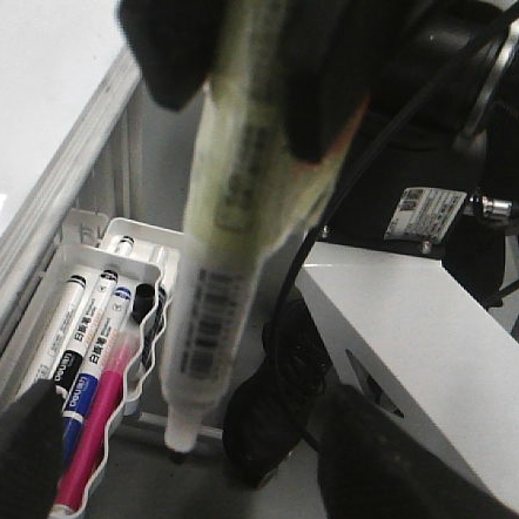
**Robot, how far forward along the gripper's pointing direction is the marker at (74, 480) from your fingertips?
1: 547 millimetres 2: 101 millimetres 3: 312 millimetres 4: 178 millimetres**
4: 178 millimetres

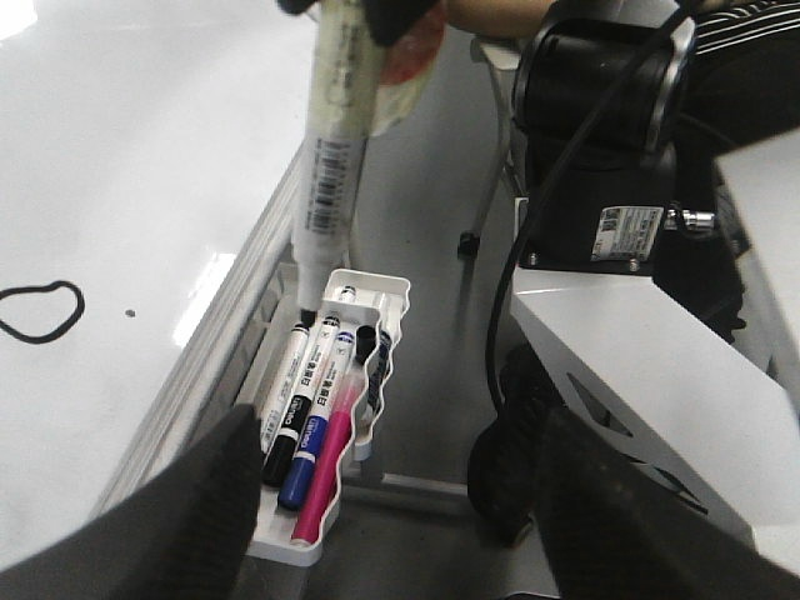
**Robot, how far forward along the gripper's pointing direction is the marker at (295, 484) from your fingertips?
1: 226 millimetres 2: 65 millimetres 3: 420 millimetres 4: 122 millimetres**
1: 226 millimetres

